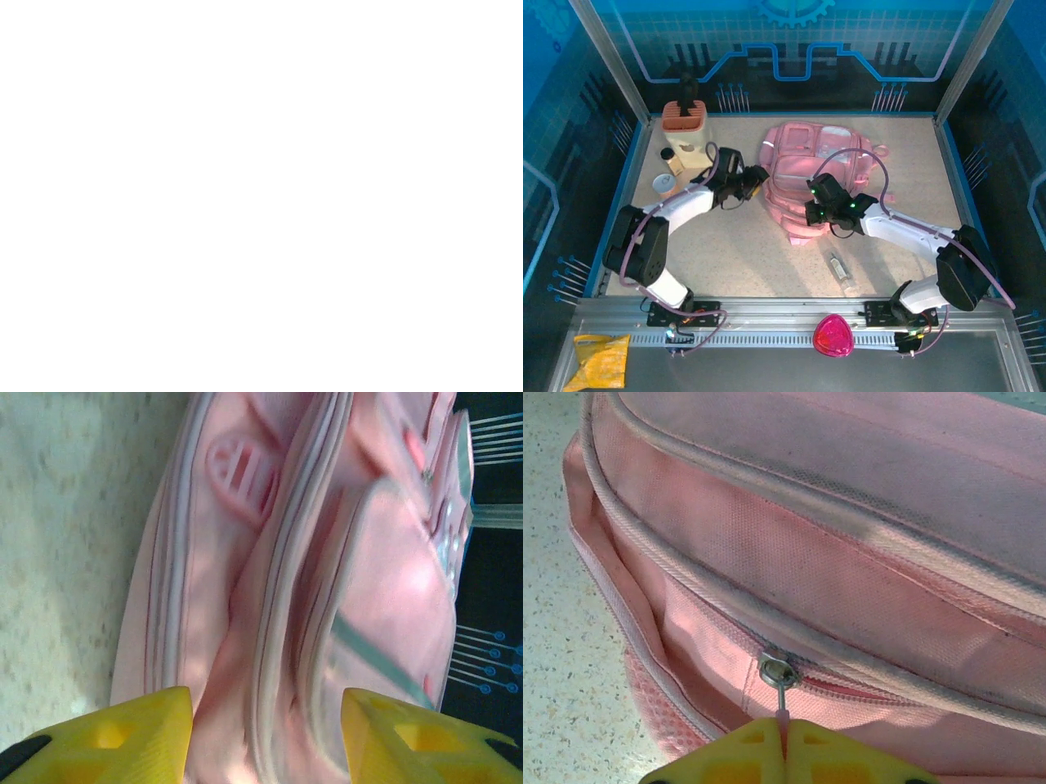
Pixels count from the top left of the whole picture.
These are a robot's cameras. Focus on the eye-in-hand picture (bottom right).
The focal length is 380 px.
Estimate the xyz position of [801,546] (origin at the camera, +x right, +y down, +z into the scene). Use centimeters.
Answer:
(0.5, -1.2, 10.7)

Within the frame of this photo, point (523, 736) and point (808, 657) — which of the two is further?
point (523, 736)

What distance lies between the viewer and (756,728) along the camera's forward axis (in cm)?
8.3

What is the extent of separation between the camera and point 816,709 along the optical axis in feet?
0.364

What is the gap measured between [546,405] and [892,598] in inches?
11.50

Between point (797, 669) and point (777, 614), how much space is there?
0.053 feet

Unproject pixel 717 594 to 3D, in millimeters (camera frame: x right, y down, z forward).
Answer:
(-19, 2, 110)

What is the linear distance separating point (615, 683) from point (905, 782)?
200 mm

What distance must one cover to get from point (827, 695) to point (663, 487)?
8.3cm

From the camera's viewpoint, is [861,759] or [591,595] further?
[591,595]

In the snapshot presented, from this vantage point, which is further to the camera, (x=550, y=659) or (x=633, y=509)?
(x=550, y=659)

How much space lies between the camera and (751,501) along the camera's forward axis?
11.3 centimetres

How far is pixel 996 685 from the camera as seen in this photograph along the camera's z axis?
0.316 feet

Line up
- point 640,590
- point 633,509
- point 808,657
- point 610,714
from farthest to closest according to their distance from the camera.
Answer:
point 610,714, point 640,590, point 633,509, point 808,657

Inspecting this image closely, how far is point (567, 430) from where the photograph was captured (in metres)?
0.262

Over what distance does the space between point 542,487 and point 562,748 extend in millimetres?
171

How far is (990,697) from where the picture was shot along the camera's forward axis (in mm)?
97

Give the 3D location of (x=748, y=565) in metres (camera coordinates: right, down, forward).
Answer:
(-0.010, -0.006, 0.109)

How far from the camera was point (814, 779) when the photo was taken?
0.225 ft

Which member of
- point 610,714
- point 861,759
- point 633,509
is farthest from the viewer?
point 610,714

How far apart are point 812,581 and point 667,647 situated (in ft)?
0.215

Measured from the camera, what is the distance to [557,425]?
26.4cm

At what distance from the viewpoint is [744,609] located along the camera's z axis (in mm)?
107
